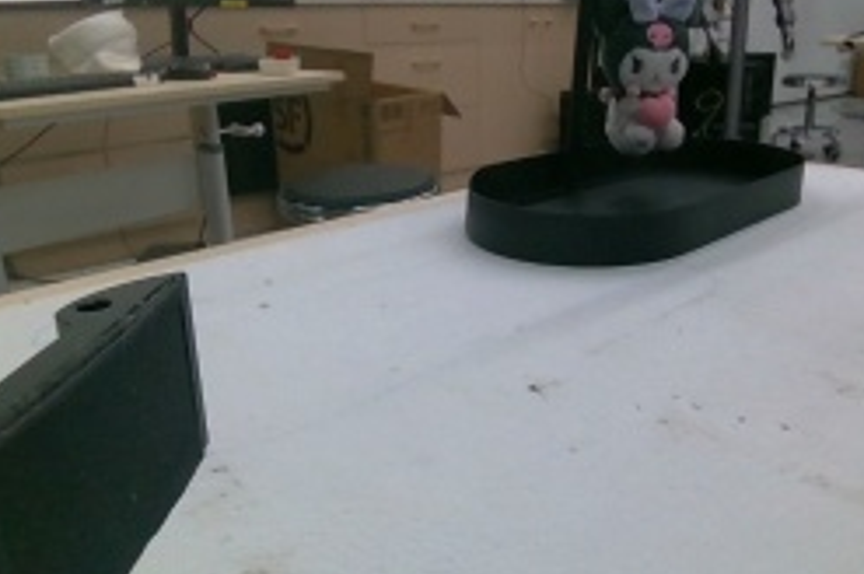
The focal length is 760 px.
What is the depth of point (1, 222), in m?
1.715
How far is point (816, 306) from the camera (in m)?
0.362
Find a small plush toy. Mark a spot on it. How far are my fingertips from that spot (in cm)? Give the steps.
Where the fingertips would meet: pixel (552, 315), depth ~ 11.4 cm
Small plush toy: pixel (638, 19), depth ~ 52.2 cm
Forward = object depth - fingertip depth = 52.2 - 11.4 = 40.8 cm
Right of the fingertips ~ 9.4 cm
Down from the fingertips ~ -17.7 cm
Distance = sqrt(forward**2 + right**2 + down**2) = sqrt(40.8**2 + 9.4**2 + (-17.7)**2) = 45.5 cm
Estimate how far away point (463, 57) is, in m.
3.148
